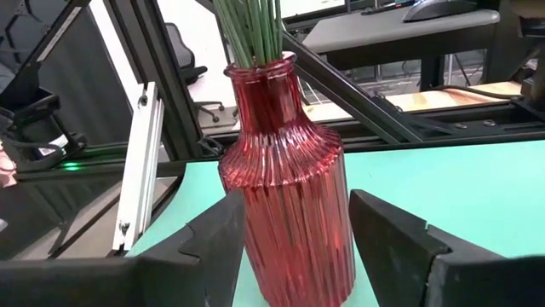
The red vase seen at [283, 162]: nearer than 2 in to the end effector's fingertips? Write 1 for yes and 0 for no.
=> 1
